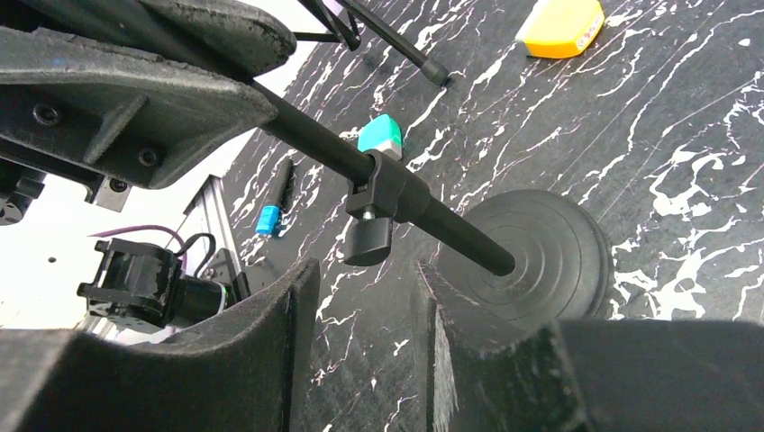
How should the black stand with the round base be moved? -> Hold it firmly by the pole and keep the base level so it doesn't tip.
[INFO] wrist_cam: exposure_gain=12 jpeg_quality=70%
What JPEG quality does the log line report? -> The log line reports a JPEG quality of 70%.
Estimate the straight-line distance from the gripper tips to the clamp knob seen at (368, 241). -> 1cm.
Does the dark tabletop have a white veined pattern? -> Yes, it does.
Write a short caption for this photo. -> Gripper above a marble-patterned table
